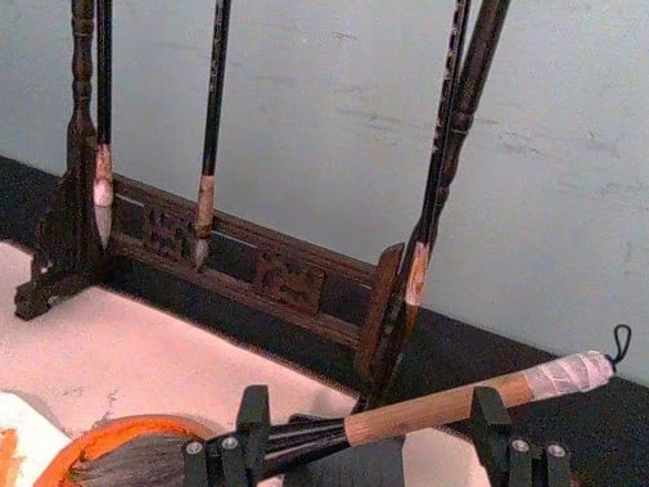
**Work out whether the brush at (442,409) or the point at (617,341) is the more distant one.**
point at (617,341)

**How far is the point at (314,179) from where the picture was taken? I need it in mm.**
482

**Estimate how far from the lens the point at (469,103) is. I need it in mm.**
247

**Give me the depth of the point at (510,397). I need it in mm.**
206

